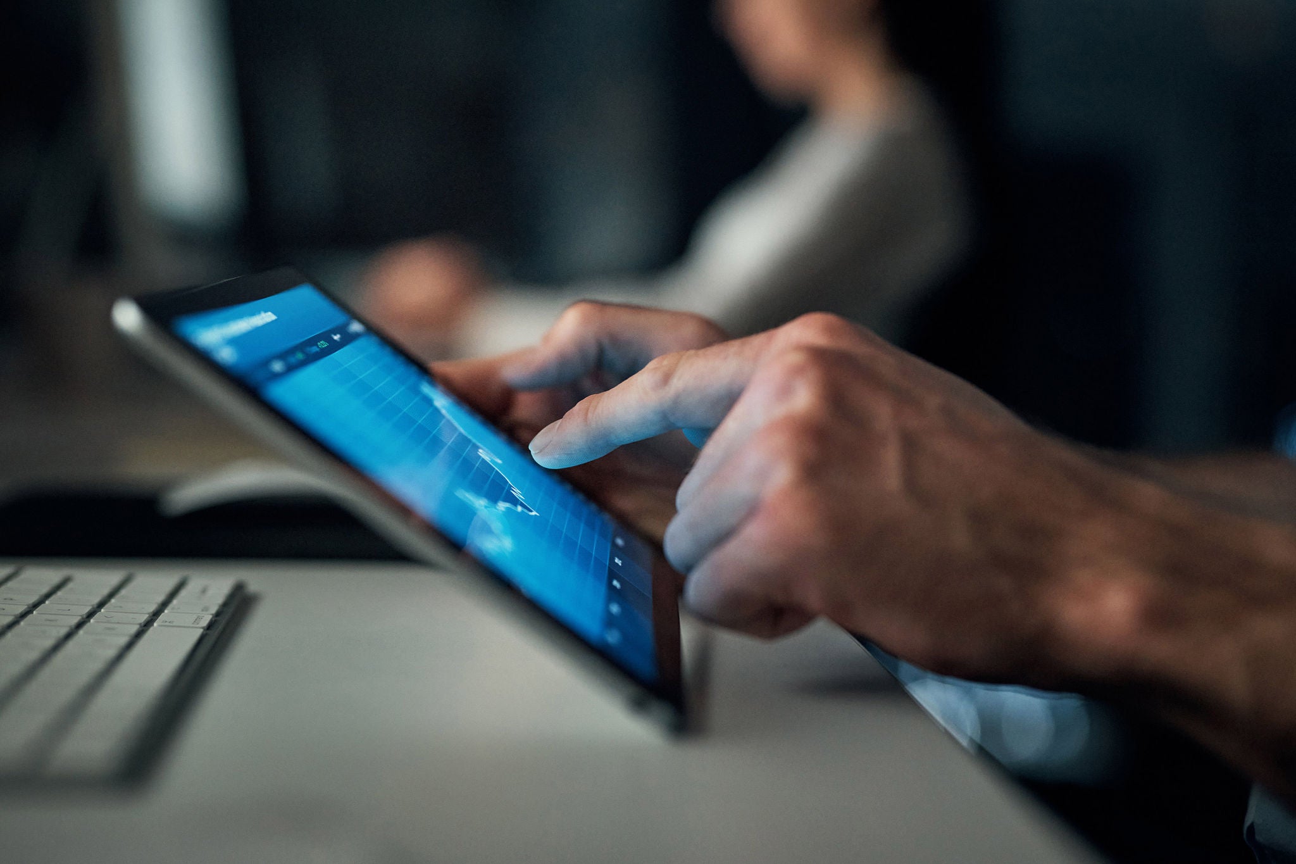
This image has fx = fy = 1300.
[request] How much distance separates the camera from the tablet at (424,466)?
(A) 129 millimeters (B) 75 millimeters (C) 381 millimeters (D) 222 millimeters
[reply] (C) 381 millimeters
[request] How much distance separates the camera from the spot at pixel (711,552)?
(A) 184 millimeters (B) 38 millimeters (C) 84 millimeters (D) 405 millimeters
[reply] (D) 405 millimeters
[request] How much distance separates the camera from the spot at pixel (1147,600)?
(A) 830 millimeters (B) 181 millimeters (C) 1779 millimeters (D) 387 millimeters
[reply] (D) 387 millimeters
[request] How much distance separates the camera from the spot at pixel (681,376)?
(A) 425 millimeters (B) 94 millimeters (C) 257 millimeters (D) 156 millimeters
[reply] (A) 425 millimeters
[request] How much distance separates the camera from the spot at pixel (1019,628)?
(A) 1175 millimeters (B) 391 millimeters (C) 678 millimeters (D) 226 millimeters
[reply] (B) 391 millimeters
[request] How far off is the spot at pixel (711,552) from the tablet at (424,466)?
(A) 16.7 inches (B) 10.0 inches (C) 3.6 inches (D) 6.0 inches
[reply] (C) 3.6 inches
